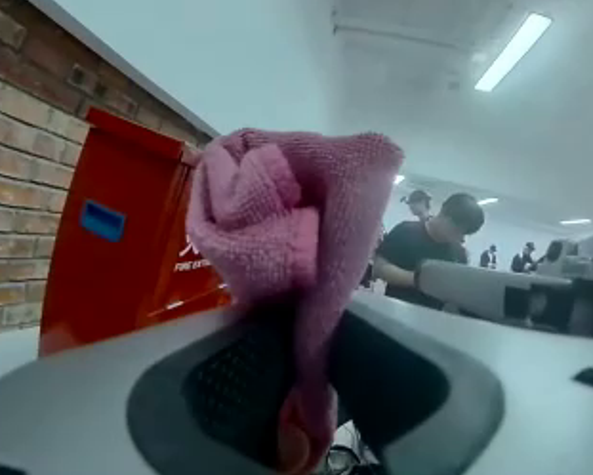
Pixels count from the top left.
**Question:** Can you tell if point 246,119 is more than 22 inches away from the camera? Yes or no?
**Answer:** Yes.

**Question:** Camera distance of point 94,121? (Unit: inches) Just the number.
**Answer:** 12.9

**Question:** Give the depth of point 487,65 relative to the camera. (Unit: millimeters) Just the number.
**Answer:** 1914

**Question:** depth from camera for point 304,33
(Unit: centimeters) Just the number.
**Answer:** 132.0

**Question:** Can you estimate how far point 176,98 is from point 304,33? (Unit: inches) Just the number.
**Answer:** 42.8

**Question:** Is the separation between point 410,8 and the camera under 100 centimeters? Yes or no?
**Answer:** No.

